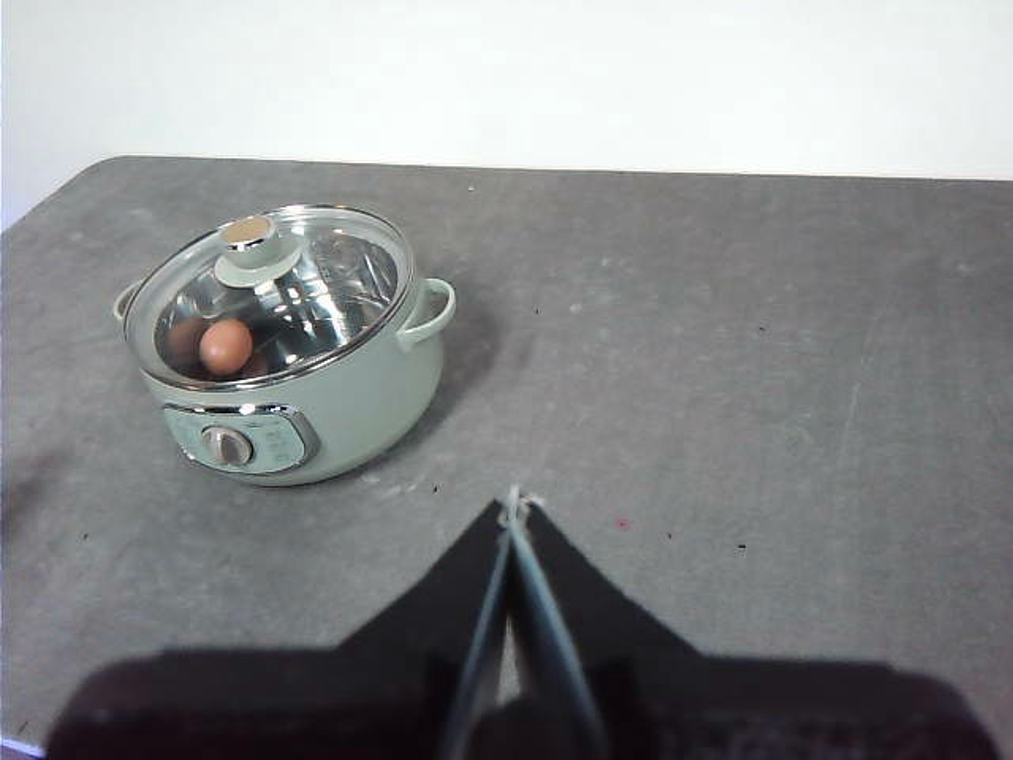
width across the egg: 2.0 inches
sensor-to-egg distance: 24.7 inches
